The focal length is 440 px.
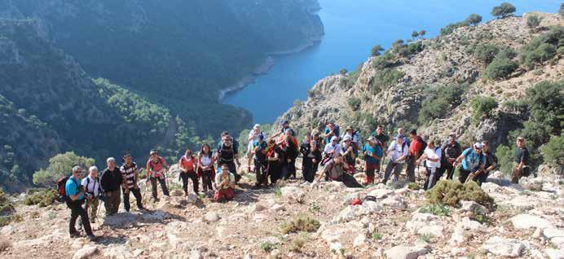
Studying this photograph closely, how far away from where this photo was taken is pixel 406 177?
41.6 feet

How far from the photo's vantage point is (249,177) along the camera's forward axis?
13.7m

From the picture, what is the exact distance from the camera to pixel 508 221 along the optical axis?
7785 mm

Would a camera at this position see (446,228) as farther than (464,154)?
No

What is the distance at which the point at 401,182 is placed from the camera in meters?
12.0

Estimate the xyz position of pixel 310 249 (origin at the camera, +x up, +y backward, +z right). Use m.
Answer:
(-2.16, -7.93, 0.52)

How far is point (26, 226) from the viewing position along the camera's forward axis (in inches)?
415

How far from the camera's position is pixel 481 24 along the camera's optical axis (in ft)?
151

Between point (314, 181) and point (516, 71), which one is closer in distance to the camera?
point (314, 181)

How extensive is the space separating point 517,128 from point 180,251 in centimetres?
2466

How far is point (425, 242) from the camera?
738 centimetres

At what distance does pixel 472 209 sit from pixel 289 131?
17.3 feet

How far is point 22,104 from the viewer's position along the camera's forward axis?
249 feet

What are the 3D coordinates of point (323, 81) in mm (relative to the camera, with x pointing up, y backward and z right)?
(6946, -64375, 5996)

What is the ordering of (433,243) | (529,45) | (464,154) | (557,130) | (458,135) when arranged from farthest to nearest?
1. (529,45)
2. (458,135)
3. (557,130)
4. (464,154)
5. (433,243)

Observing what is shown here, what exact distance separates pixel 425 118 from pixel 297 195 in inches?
1012

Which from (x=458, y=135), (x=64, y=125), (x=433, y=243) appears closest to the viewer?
(x=433, y=243)

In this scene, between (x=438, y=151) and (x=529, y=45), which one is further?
(x=529, y=45)

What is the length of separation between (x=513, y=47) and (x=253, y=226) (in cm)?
3648

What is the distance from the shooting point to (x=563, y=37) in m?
33.0

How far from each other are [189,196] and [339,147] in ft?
13.4

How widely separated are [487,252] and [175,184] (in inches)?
377

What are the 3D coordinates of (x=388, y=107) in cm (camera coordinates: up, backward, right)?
(198, -3900, 939)
